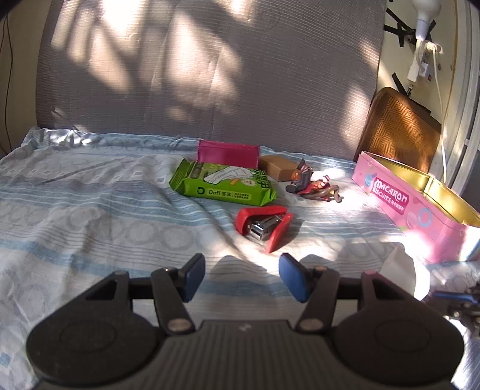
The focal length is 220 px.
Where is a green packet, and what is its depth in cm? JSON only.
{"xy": [237, 184], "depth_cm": 26.4}
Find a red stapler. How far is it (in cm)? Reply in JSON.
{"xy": [265, 222], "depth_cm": 21.5}
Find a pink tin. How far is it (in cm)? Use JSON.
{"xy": [437, 221], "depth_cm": 22.6}
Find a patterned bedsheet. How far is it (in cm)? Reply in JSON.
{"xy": [89, 205], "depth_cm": 19.6}
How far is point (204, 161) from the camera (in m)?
0.334
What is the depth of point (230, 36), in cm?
32.4
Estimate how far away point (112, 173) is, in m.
0.277
